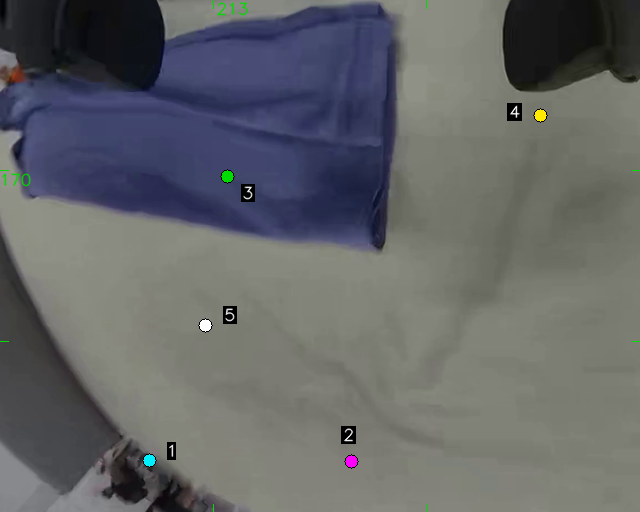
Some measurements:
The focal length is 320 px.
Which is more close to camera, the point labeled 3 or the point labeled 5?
point labeled 3
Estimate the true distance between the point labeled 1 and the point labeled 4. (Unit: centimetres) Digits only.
655.6
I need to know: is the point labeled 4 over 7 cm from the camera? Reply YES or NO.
YES.
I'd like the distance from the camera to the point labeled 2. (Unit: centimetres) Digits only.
38.0
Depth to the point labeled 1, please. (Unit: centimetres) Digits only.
443.7
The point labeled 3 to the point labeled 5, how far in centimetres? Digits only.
19.4
